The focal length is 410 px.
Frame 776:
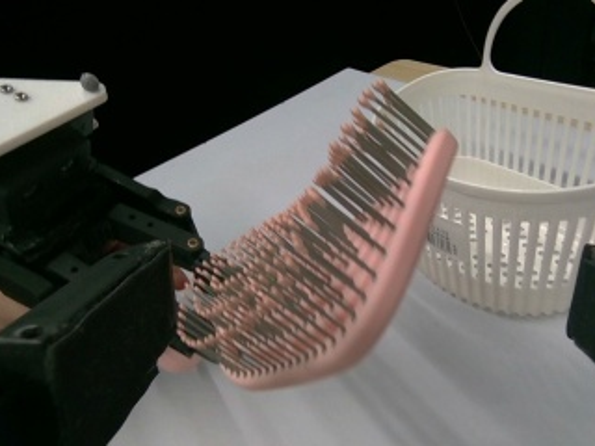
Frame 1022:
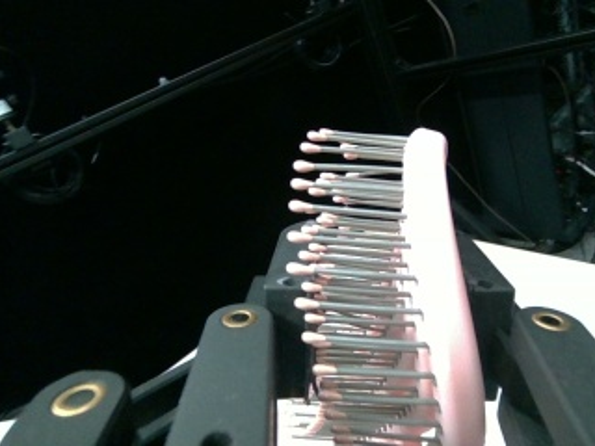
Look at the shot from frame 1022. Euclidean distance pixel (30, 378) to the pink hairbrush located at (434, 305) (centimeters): 116.0
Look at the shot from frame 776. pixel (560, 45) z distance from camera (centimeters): 110.1
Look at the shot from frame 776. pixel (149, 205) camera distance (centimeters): 20.8
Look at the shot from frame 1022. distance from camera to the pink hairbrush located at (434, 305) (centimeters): 6.8
